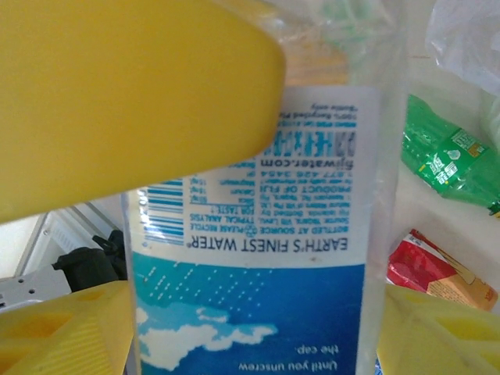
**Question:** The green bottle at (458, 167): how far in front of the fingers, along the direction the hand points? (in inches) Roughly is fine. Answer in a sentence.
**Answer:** Ignoring sideways offset, the green bottle at (458, 167) is ahead of the fingertips along the gripper's pointing direction by 7 inches.

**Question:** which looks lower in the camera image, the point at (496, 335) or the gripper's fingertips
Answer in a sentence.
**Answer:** The point at (496, 335) is lower in the camera image.

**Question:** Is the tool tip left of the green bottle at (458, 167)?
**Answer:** Yes

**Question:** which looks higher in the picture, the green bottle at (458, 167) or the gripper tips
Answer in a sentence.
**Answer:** The green bottle at (458, 167) is higher in the picture.

